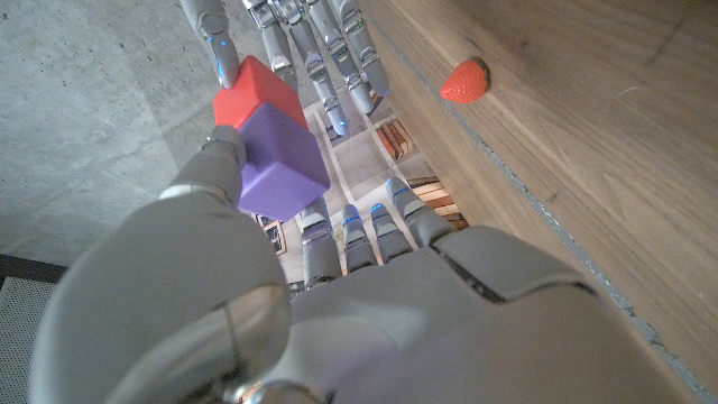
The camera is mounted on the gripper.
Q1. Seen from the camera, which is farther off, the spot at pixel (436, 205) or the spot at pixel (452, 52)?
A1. The spot at pixel (436, 205)

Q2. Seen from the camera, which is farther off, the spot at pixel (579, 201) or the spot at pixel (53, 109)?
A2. The spot at pixel (53, 109)

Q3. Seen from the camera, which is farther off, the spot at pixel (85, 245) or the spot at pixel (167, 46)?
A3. The spot at pixel (85, 245)

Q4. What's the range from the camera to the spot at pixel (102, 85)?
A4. 68.9cm

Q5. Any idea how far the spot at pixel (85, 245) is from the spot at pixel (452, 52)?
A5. 153.3cm

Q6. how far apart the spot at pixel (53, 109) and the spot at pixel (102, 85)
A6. 14.8cm

